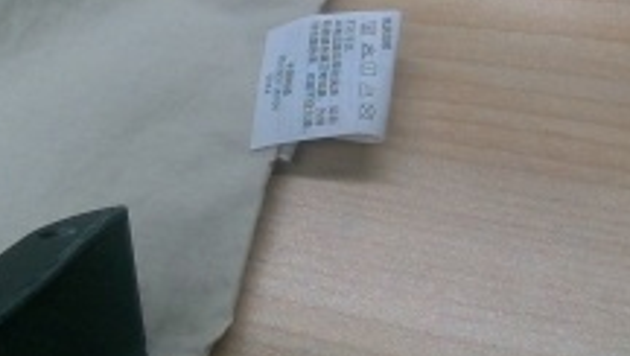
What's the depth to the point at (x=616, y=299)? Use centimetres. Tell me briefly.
The point at (x=616, y=299) sits 9.9 cm from the camera.
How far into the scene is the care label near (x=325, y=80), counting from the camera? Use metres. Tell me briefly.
The care label near (x=325, y=80) sits 0.121 m from the camera.
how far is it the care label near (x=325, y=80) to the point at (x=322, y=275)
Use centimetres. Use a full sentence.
A string stretched from the care label near (x=325, y=80) to the point at (x=322, y=275) would measure 3.7 cm.
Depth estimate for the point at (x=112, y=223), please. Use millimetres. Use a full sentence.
The camera sees the point at (x=112, y=223) at a depth of 83 mm.
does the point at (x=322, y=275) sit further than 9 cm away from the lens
yep
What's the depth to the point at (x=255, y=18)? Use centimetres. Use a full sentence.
The camera is separated from the point at (x=255, y=18) by 13.0 cm.
